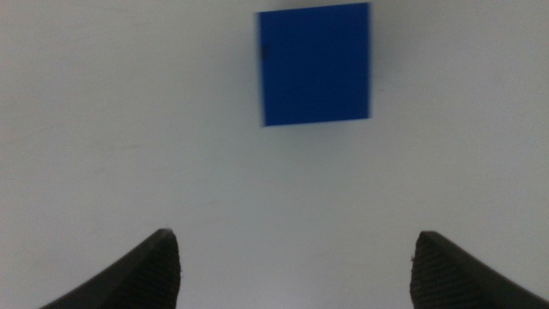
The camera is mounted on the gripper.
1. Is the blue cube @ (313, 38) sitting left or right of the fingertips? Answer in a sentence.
To center on the blue cube @ (313, 38), the arm must translate right.
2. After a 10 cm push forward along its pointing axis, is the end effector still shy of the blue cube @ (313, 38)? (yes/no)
no
